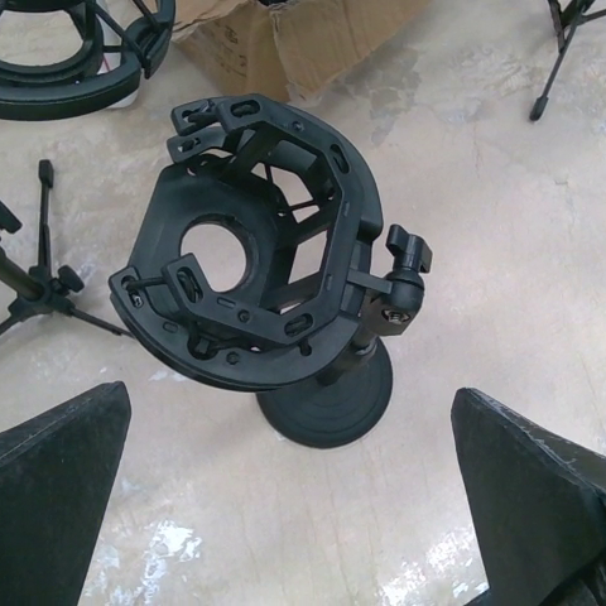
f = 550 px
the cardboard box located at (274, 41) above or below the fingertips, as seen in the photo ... above
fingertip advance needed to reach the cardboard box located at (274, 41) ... 30.2 centimeters
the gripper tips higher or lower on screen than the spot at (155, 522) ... higher
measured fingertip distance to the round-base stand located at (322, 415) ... 28.2 centimeters
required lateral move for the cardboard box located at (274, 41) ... left
